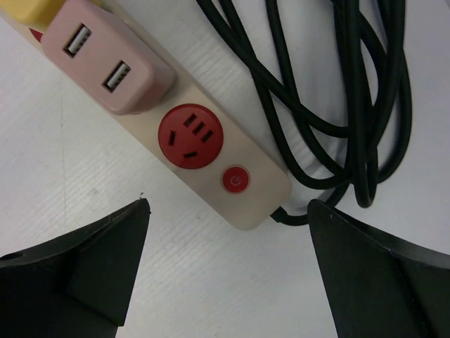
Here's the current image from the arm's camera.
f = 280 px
- To stretch a string straight from the camera to one object, which needs the shorter string, the beige power strip or the pink USB charger plug @ (x=93, y=46)?
- The pink USB charger plug.
- To pass between the beige power strip and the yellow plug @ (x=36, y=14) without going around either, which side of the yellow plug @ (x=36, y=14) should the fingers skim past, left or right?
- Right.
- Which arrow key, left or right, moves a cursor on this image from the pink USB charger plug @ (x=93, y=46) toward the beige power strip?
- Right.
- If someone said the pink USB charger plug @ (x=93, y=46) is farther from the camera than the beige power strip, would they be wrong or right?
- Wrong.
